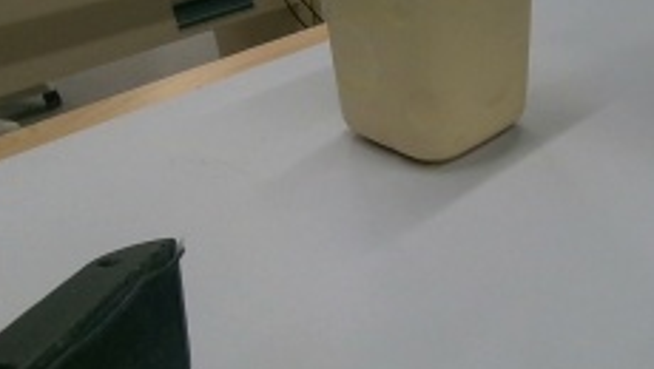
Which is more close to camera, point (x=510, y=367) or the cream square cup at pixel (x=430, y=21)?
point (x=510, y=367)
Estimate the distance between the camera and point (x=280, y=245).
0.271 meters
Say the depth of point (x=220, y=120).
0.393 meters
what depth is point (x=214, y=288) at
0.252 meters
Need depth of point (x=581, y=166) from the camera.
0.292 meters
